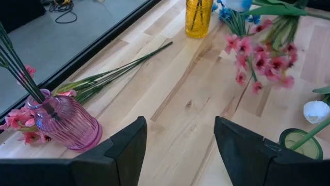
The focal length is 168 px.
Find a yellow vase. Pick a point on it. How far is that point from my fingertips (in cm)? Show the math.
Where the fingertips would meet: pixel (181, 123), depth ≈ 11.0 cm
Yellow vase: pixel (199, 18), depth ≈ 40.5 cm
Forward = object depth − fingertip depth = 40.5 − 11.0 = 29.5 cm
Right of the fingertips ≈ 7.1 cm
Down from the fingertips ≈ -20.4 cm
Straight-line distance = √(forward² + right² + down²) = √(29.5² + 7.1² + (-20.4)²) = 36.6 cm
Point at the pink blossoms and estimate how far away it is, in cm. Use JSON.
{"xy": [260, 57], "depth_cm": 26.5}
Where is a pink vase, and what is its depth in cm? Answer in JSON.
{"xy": [64, 124], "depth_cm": 22.0}
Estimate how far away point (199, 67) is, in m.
0.387
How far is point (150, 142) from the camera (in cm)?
29.5
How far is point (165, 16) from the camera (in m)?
0.508
